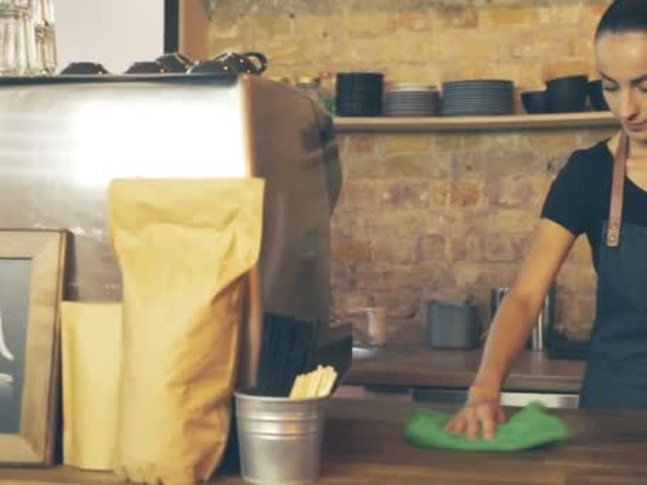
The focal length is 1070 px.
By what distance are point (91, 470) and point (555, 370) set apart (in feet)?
6.44

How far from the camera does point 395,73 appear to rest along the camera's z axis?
11.9 ft

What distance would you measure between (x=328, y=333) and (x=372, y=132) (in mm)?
2336

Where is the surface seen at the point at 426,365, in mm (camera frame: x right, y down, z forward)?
(284, 338, 2958)

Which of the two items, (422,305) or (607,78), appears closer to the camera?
(607,78)

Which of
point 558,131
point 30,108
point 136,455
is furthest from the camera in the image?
point 558,131

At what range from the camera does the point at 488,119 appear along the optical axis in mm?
3370

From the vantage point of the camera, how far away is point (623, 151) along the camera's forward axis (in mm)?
2073

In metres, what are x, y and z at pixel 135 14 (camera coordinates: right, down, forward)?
(-0.59, -0.71, 3.37)

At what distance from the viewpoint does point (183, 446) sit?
3.32 ft

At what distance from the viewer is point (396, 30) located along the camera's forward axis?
3.63m

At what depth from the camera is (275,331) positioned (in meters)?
1.09

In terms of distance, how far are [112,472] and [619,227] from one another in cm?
129

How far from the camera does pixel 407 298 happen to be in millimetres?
3628

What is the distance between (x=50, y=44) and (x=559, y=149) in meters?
2.29

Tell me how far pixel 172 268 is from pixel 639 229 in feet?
4.24

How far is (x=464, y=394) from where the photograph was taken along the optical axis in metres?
2.85

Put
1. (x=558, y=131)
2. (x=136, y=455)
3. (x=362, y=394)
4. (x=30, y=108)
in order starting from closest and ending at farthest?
(x=136, y=455) → (x=30, y=108) → (x=362, y=394) → (x=558, y=131)

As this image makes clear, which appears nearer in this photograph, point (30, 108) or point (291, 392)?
point (291, 392)

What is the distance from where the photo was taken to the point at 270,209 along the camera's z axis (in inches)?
47.1

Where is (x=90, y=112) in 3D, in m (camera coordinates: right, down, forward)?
(-0.26, -0.14, 1.20)

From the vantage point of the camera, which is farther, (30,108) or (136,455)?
(30,108)

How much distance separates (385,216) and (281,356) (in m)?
2.60
